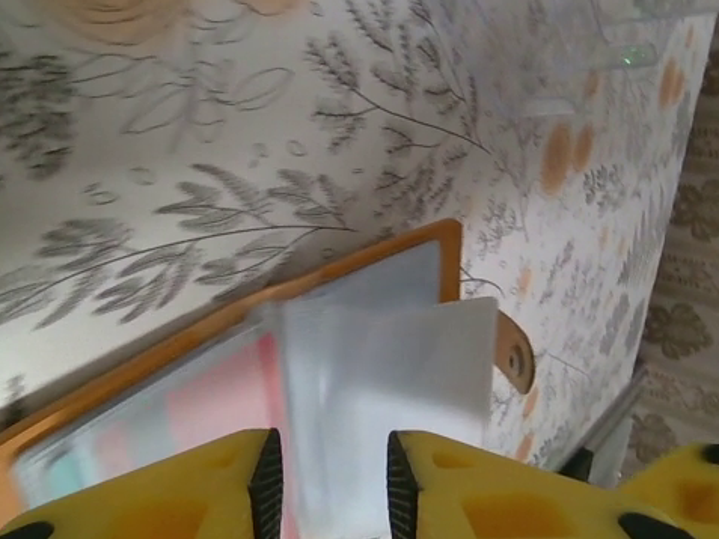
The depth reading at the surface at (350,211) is nineteen centimetres.
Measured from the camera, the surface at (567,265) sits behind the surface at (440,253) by seventeen centimetres.
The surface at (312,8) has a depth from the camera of fifteen centimetres.
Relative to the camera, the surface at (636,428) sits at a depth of seventy-three centimetres.
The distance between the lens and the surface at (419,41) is nineteen centimetres.
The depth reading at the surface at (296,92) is fifteen centimetres.
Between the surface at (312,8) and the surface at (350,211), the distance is six centimetres.
